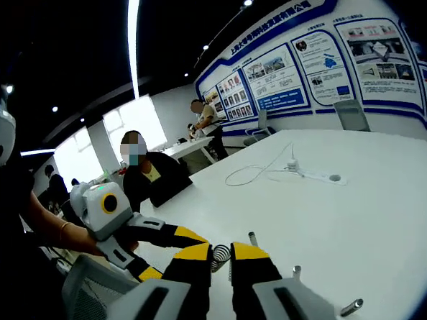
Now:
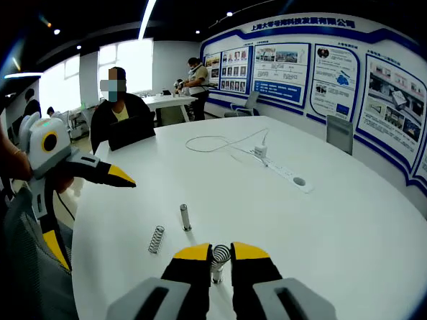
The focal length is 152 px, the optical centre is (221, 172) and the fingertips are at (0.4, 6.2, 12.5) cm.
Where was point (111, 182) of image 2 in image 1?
[178, 244]
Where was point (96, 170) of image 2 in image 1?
[161, 232]
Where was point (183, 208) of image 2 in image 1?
[251, 235]
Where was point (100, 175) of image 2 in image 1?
[166, 237]
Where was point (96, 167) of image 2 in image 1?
[160, 229]
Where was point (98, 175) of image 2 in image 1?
[164, 238]
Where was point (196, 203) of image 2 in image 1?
[260, 230]
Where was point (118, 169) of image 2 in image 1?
[185, 229]
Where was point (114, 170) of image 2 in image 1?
[181, 230]
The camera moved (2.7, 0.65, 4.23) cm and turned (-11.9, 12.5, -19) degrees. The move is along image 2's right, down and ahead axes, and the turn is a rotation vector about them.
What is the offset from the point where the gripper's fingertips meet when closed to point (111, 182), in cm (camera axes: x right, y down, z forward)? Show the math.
Match in image 1: (178, 244)
Lens distortion: too large to triangulate
Depth by eye ≈ 17.6 cm
Right of the camera ≈ -16.0 cm
Down from the camera ≈ 1.4 cm
Offset = (right, down, depth) - fingertips = (-16.0, 1.4, 17.6) - (0.4, 6.2, 12.5) = (-16.4, -4.8, 5.1) cm
Between the fingers? no
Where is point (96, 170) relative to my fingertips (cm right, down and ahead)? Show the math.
Match in image 1: (161, 232)
Lens distortion: too large to triangulate
Depth by eye ≈ 16.1 cm
Right of the camera ≈ -17.8 cm
Down from the camera ≈ -0.3 cm
Offset = (right, down, depth) - fingertips = (-17.8, -0.3, 16.1) - (0.4, 6.2, 12.5) = (-18.2, -6.5, 3.6) cm
Between the fingers? no
